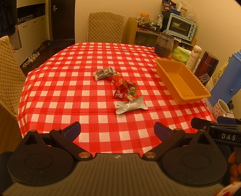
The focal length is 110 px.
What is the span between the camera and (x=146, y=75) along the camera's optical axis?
51.4 cm

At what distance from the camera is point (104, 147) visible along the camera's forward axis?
264 millimetres

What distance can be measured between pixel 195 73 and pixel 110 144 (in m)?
0.66

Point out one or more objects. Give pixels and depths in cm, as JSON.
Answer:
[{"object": "orange plastic tray", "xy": [194, 84], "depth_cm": 47.1}, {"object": "silver pouch", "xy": [130, 105], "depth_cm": 34.5}, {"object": "dark packet", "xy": [103, 73], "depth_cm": 43.7}]

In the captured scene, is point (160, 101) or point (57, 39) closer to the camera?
point (160, 101)

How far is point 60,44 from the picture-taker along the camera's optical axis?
2480mm

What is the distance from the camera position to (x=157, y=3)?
1091 mm

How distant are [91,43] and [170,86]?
604mm

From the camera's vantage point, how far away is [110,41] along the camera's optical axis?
4.143 ft

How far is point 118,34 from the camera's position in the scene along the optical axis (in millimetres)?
1225

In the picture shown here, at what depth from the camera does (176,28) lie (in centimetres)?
111.5

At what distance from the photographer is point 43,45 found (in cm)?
215.3

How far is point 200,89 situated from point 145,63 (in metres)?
0.33

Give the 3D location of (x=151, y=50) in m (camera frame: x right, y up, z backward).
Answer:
(0.253, 0.336, -0.768)

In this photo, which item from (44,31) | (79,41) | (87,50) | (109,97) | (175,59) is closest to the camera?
(109,97)

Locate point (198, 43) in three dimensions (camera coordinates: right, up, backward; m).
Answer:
(1.095, 0.696, -1.111)

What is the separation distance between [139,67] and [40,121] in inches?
19.44
